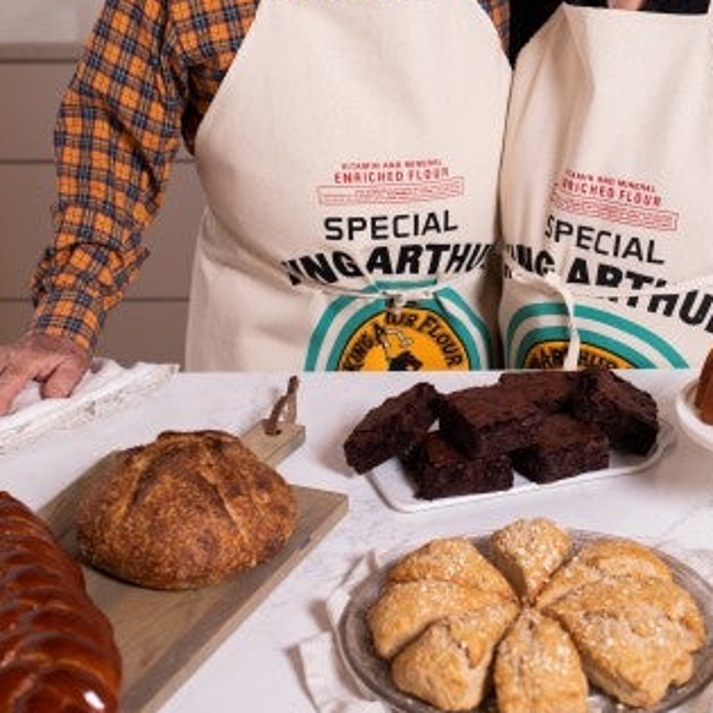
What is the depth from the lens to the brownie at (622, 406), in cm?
172.2
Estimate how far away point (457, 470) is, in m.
1.660
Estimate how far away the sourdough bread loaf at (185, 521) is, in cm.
152.5
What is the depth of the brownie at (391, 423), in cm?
169.3
